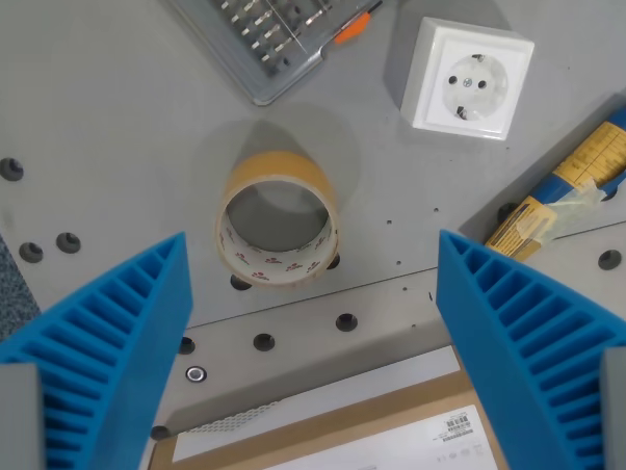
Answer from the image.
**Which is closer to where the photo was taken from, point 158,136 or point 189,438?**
point 158,136

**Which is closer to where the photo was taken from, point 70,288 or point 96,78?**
point 96,78

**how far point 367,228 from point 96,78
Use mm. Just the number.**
218

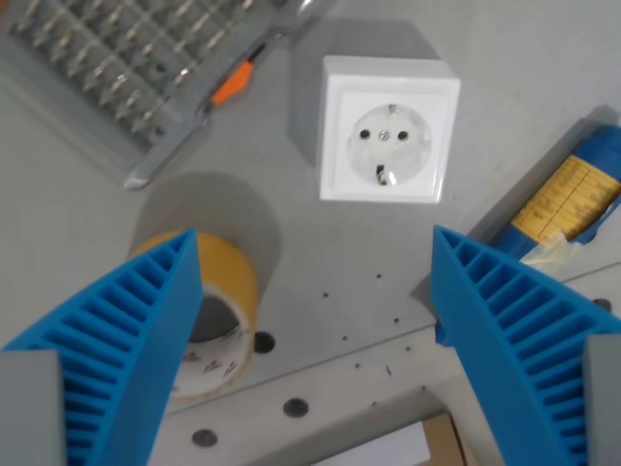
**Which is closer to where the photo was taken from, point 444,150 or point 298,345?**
point 444,150

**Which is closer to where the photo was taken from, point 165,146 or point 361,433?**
point 165,146

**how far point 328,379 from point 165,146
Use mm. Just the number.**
195

